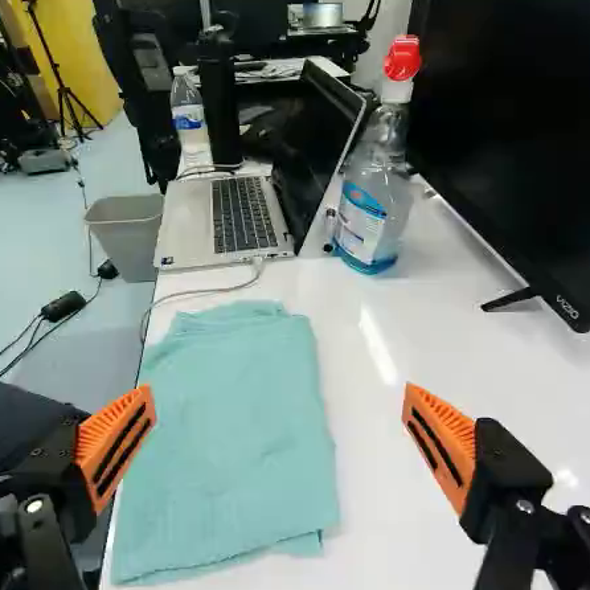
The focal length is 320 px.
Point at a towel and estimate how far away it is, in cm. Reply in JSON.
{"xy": [228, 447], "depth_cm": 29.5}
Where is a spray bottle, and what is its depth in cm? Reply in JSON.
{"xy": [372, 191], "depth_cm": 40.1}
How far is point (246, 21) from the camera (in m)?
1.18
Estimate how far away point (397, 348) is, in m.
0.38
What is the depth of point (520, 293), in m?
0.40
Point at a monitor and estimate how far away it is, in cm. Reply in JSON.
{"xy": [578, 138], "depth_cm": 30.8}
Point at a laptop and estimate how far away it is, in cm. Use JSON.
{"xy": [222, 222], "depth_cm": 56.5}
